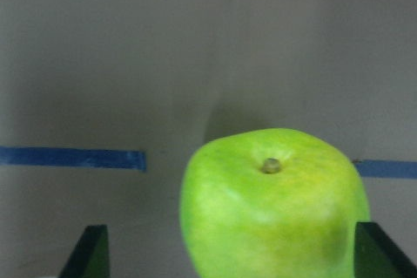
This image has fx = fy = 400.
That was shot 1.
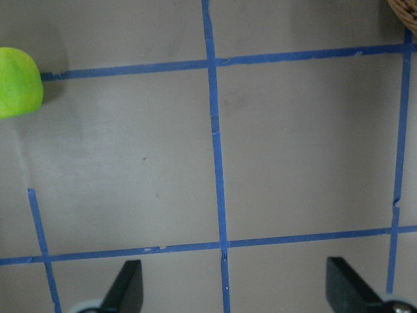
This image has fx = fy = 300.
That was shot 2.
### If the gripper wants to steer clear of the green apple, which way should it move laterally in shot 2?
right

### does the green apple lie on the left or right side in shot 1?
right

